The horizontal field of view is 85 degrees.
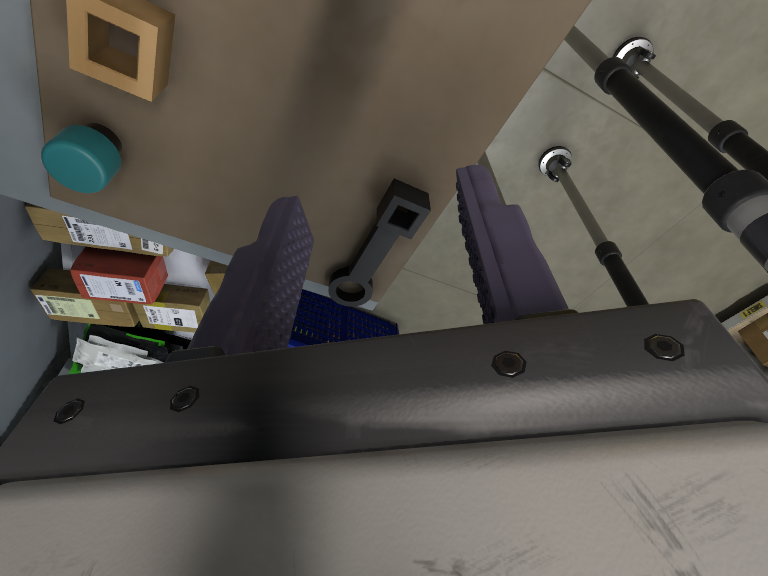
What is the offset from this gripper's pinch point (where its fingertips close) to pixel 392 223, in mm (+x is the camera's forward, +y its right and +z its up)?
(207, 9, 26)

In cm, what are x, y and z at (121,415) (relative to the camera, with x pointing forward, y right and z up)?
(6.6, -4.2, -2.0)

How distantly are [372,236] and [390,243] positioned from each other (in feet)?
0.061

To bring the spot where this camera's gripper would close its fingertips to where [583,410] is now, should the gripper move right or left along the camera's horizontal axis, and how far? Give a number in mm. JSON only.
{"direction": "right", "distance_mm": 26}

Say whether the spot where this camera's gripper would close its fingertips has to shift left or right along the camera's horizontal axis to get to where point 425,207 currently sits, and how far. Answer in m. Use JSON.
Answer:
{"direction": "right", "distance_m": 0.036}

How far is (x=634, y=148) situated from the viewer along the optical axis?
1264 mm

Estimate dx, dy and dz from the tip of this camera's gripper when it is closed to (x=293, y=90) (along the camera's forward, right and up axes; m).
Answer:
(0.152, -0.064, 0.114)

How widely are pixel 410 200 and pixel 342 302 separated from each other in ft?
0.497

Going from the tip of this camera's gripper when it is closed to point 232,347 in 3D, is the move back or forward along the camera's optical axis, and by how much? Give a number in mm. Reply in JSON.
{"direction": "back", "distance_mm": 57}

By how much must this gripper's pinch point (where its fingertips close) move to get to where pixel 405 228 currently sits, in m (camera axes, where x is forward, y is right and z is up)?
(0.211, 0.020, 0.022)

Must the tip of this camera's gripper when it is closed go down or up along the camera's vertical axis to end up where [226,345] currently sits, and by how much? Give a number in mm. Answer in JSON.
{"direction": "down", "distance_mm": 42}

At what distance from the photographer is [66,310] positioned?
1.094 m

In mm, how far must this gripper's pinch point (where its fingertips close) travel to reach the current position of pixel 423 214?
205

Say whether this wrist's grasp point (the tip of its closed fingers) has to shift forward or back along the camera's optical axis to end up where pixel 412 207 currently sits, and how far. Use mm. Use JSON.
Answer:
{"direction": "forward", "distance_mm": 194}

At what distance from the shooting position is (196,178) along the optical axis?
0.353 metres

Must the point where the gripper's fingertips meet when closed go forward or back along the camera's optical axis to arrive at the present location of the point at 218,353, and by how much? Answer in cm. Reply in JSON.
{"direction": "back", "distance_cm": 6.2}

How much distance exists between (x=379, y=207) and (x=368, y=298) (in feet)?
0.367

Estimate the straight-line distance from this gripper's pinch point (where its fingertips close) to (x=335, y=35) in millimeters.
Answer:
190

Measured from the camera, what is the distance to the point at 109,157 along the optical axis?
304 millimetres

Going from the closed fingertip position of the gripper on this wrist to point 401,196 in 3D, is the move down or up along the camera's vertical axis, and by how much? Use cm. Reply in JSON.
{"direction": "up", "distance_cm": 4.5}
